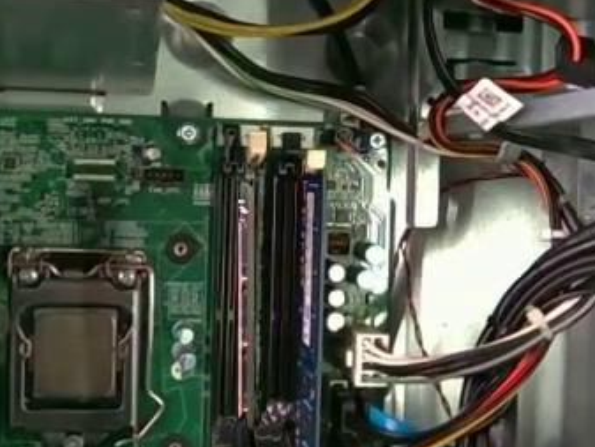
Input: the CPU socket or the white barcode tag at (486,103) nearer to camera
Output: the white barcode tag
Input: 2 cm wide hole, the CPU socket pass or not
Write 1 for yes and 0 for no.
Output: 0
